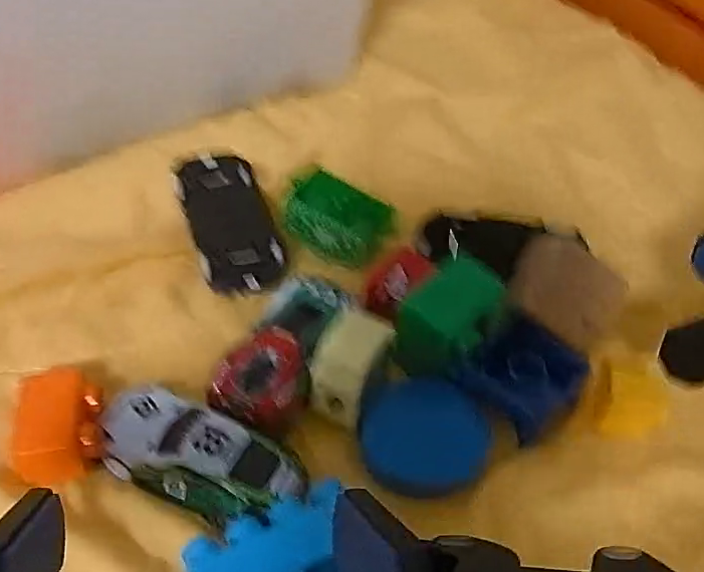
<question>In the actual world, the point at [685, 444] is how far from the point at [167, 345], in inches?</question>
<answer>My estimate is 6.9in.</answer>
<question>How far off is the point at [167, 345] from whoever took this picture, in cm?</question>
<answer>Looks like 23.5cm.</answer>
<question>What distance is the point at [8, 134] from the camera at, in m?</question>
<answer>It's 0.270m away.</answer>
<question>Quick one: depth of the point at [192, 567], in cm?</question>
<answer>Maybe 16.3cm.</answer>
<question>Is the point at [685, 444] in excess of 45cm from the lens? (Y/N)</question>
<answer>N</answer>
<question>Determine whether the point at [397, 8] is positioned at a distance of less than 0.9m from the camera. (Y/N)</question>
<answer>Y</answer>
